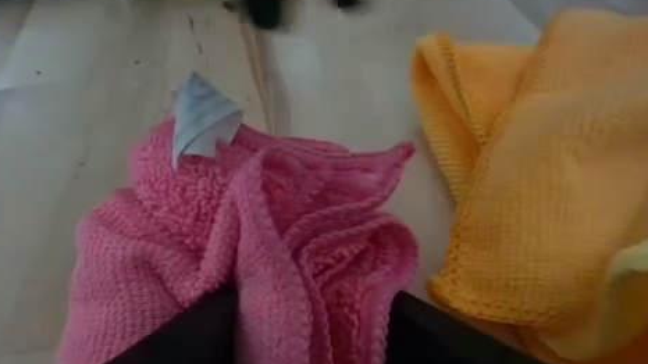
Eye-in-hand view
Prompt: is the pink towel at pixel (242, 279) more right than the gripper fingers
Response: No.

